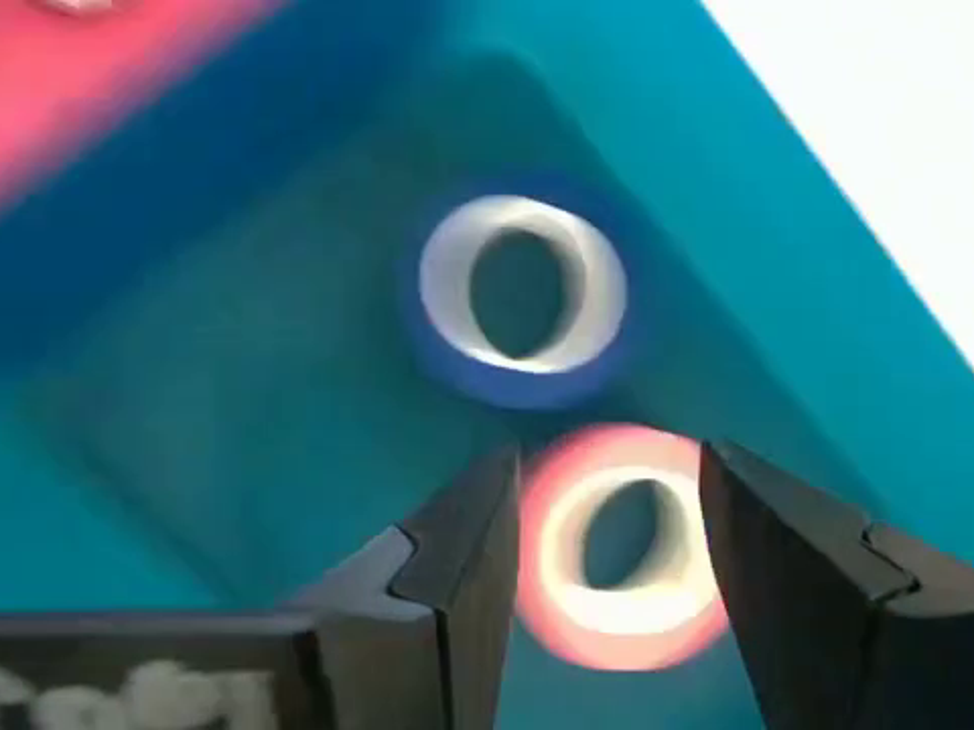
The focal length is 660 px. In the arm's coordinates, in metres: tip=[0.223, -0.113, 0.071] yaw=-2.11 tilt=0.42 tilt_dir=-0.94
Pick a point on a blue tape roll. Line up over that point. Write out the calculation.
Blue tape roll: at (522, 286)
Where the gripper would land: (566, 440)
Offset right in the picture ≈ -0.009 m
Offset up in the picture ≈ 0.041 m
Picture right, in the arm's axes = (cos(yaw), sin(yaw)) = (cos(-2.11), sin(-2.11)) = (-0.513, -0.858)
Picture up, in the arm's axes = (-sin(yaw), cos(yaw)) = (0.858, -0.513)
Move = offset right * picture right + offset up * picture up = -0.009 * (-0.513, -0.858) + 0.041 * (0.858, -0.513) = (0.040, -0.013) m
Goal = tip + move = (0.223, -0.113) + (0.040, -0.013) = (0.263, -0.126) m
Length of the move = sqrt(0.040^2 + (-0.013)^2) = 0.042 m
Already lined up (within 0.02 m)? 0.042 >= 0.02, so no
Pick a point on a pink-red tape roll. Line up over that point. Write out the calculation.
Pink-red tape roll: at (625, 542)
Where the gripper would land: (566, 440)
Offset right in the picture ≈ 0.021 m
Offset up in the picture ≈ -0.032 m
Picture right, in the arm's axes = (cos(yaw), sin(yaw)) = (cos(-2.11), sin(-2.11)) = (-0.513, -0.858)
Picture up, in the arm's axes = (-sin(yaw), cos(yaw)) = (0.858, -0.513)
Move = offset right * picture right + offset up * picture up = 0.021 * (-0.513, -0.858) + (-0.032) * (0.858, -0.513) = (-0.038, -0.002) m
Goal = tip + move = (0.223, -0.113) + (-0.038, -0.002) = (0.185, -0.115) m
Length of the move = sqrt((-0.038)^2 + (-0.002)^2) = 0.038 m
Already lined up (within 0.02 m)? 0.038 >= 0.02, so no
